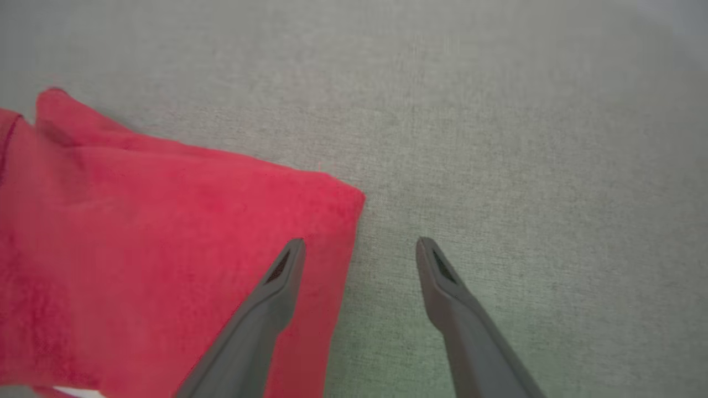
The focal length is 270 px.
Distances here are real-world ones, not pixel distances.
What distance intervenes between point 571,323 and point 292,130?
0.634 feet

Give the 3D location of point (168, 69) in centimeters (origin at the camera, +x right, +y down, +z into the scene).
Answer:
(-14.2, -9.9, 20.6)

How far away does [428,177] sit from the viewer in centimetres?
16.7

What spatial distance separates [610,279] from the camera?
14.6 cm

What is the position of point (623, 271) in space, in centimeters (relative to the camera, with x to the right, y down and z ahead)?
(15.2, 4.1, 14.7)

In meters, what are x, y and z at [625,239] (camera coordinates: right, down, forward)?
(0.159, 0.024, 0.154)

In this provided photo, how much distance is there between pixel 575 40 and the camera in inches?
9.01

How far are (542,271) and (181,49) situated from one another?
0.298 metres

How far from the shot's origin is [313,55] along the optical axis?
0.688 feet

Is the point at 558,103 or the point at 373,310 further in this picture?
the point at 558,103

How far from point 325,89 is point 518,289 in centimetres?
17.3

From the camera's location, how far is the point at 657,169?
0.567 ft

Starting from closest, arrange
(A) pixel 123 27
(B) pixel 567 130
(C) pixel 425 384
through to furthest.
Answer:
(C) pixel 425 384 → (B) pixel 567 130 → (A) pixel 123 27

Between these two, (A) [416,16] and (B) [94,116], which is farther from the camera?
(A) [416,16]

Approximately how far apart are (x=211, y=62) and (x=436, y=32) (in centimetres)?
18.1

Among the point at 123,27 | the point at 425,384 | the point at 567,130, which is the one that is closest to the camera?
the point at 425,384

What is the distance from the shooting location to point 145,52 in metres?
0.217

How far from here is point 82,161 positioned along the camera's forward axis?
0.148 m

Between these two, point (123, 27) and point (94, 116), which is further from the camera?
point (123, 27)

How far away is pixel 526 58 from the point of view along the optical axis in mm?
213

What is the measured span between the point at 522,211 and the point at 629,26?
0.825 feet

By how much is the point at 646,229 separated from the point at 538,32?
0.587 ft

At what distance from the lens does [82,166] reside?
14.6cm
